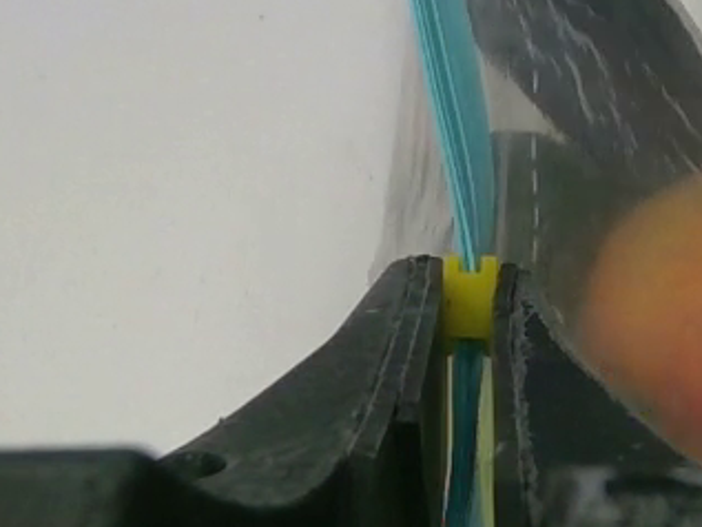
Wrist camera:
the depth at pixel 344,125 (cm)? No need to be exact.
48 cm
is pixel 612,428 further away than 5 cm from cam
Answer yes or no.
Yes
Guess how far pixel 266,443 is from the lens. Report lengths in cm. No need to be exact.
8 cm
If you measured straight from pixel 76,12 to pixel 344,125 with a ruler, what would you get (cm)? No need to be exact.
19 cm
